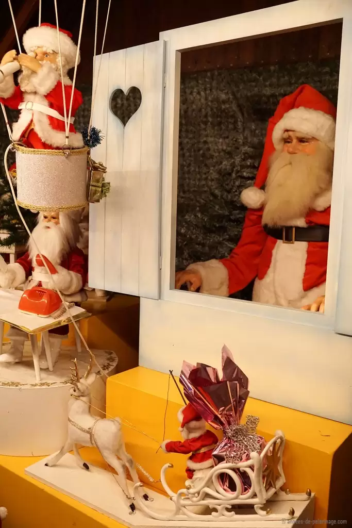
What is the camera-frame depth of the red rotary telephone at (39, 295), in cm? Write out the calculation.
Edge pixels: (50, 262), (24, 312)
True size across the line of sight: about 16.8 cm
Size in pixels = sqrt((50 - 24)^2 + (312 - 262)^2) = 56 px
Focal length: about 490 px
Distance from the camera = focal length * true size / size in pixels = 490 * 16.8 / 56 = 147.0 cm
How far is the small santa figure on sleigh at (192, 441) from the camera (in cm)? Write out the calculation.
Edge pixels: (189, 403), (187, 487)
True size across the line of sight: about 18.6 cm
Size in pixels = sqrt((189 - 187)^2 + (487 - 403)^2) = 84 px
Distance from the camera = focal length * true size / size in pixels = 490 * 18.6 / 84 = 108.5 cm
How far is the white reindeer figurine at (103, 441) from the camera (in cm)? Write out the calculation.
Edge pixels: (74, 360), (132, 513)
True size across the line of sight: about 40.3 cm
Size in pixels = sqrt((132 - 74)^2 + (513 - 360)^2) = 164 px
Distance from the camera = focal length * true size / size in pixels = 490 * 40.3 / 164 = 120.4 cm
